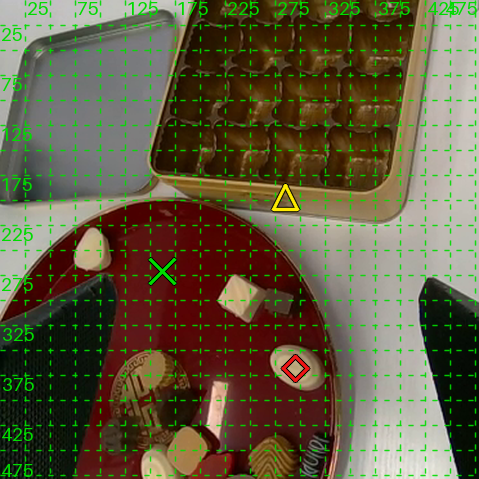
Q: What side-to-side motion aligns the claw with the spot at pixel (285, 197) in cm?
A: right by 0.9 centimetres
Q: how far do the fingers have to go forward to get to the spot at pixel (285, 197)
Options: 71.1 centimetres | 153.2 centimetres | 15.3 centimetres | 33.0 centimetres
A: 15.3 centimetres
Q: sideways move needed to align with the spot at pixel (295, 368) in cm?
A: right by 1.6 centimetres
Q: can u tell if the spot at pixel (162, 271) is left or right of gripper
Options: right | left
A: left
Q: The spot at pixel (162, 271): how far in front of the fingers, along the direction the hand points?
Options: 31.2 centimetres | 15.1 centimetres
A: 15.1 centimetres
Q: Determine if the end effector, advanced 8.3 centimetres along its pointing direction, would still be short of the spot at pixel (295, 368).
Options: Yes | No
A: No
